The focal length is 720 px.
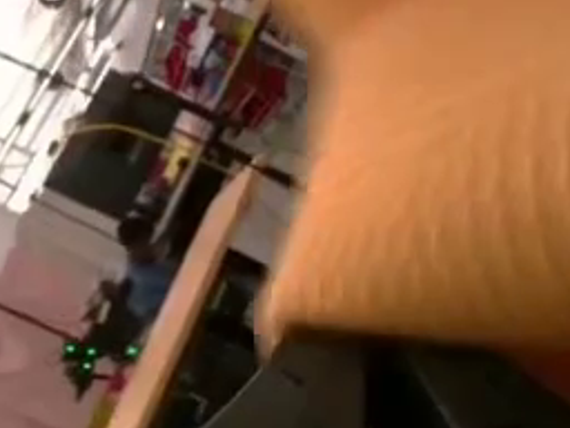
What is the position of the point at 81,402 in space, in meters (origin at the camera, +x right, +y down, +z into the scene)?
(-0.860, 0.794, 3.138)

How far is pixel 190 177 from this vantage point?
309.1cm

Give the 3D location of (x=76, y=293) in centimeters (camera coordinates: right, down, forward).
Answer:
(-91.2, 34.3, 323.2)

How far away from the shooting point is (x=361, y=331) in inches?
3.16

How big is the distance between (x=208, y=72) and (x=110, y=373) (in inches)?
55.88

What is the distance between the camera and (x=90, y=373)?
119.24 inches

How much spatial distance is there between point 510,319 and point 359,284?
0.02 metres

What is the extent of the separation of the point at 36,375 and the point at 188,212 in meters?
0.96

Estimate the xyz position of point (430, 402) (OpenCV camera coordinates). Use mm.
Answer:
(14, 18, 68)

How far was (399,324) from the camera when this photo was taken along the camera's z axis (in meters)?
0.08

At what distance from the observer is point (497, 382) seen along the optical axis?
0.07m

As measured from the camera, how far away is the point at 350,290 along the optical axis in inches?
3.33

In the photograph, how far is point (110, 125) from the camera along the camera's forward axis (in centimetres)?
316.2

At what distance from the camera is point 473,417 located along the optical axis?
62mm

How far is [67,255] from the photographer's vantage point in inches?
128.29
